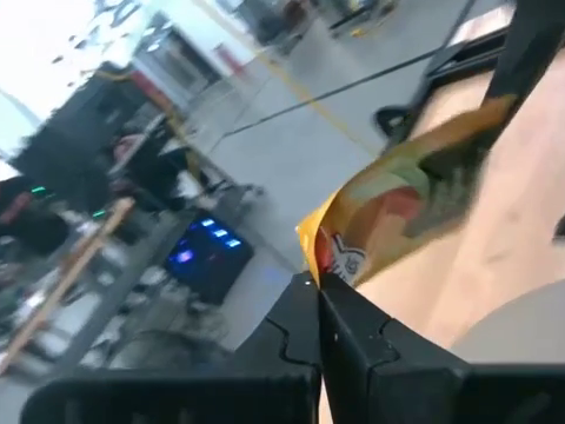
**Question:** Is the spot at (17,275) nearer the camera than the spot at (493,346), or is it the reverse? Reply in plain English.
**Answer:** the spot at (493,346)

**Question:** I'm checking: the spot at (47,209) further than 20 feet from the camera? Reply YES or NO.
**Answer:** NO.

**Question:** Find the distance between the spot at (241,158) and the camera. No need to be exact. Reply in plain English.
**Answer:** I'd say 14 feet.

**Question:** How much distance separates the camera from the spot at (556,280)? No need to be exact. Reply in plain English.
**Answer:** Close to 1 foot.

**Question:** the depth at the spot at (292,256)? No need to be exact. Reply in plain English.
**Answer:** Looks like 7 feet.

